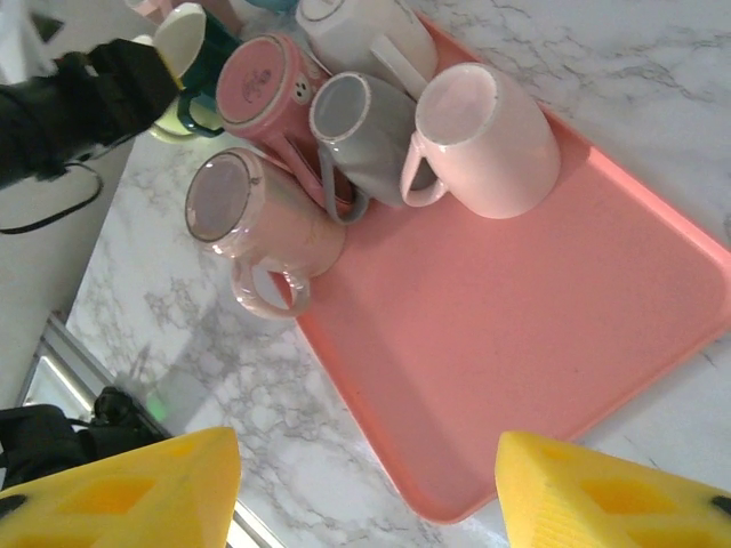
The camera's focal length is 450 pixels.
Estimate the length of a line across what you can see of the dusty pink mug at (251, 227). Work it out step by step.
Physical size ≈ 12.7 cm
Edge pixels: (195, 174), (308, 280)
Size in pixels = sqrt((308 - 195)^2 + (280 - 174)^2) = 155 px
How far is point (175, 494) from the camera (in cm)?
6.5
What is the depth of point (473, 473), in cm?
31.9
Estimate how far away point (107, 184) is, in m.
0.68
